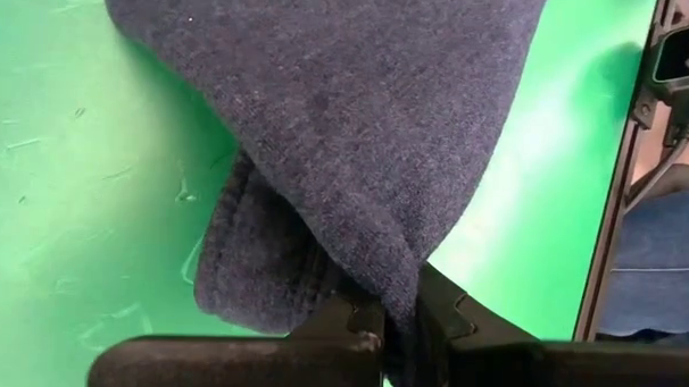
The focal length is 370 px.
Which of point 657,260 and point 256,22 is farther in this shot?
point 657,260

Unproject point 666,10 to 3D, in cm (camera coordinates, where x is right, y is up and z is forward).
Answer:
(25.1, 14.3, 28.8)

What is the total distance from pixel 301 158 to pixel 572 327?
230 millimetres

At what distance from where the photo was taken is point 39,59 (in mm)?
120

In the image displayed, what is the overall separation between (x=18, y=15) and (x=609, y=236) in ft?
1.083

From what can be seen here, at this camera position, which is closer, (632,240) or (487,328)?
(487,328)

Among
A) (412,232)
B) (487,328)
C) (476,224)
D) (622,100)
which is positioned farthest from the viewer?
(622,100)

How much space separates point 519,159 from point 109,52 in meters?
0.207

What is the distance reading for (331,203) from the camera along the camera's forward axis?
93 millimetres

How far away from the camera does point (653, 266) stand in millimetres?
477

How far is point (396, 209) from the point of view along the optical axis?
0.317 feet

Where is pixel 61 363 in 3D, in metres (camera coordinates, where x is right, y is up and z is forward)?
(-0.095, -0.057, 0.121)

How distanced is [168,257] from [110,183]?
0.108 feet

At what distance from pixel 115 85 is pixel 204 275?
0.244 ft

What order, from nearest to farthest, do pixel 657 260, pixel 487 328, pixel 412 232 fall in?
pixel 487 328, pixel 412 232, pixel 657 260

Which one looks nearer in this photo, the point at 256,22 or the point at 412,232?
the point at 412,232

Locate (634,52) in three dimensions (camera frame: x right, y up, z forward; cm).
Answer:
(21.3, 10.3, 27.0)

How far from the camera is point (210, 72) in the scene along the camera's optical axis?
11.2cm

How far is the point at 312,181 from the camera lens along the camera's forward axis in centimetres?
9.6

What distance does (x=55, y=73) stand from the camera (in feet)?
0.400

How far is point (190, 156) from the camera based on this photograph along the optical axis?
0.140 metres

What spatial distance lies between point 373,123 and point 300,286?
0.197 feet

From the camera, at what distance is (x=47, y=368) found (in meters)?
0.119
